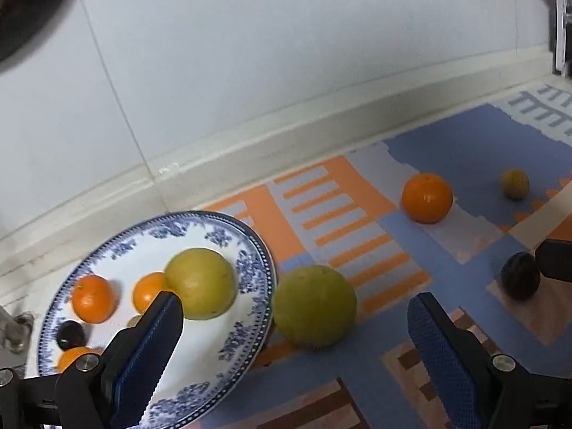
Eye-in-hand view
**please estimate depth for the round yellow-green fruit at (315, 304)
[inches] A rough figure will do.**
7in

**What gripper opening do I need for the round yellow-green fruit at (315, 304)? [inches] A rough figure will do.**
2in

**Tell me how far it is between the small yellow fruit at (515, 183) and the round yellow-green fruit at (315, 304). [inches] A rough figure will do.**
8in

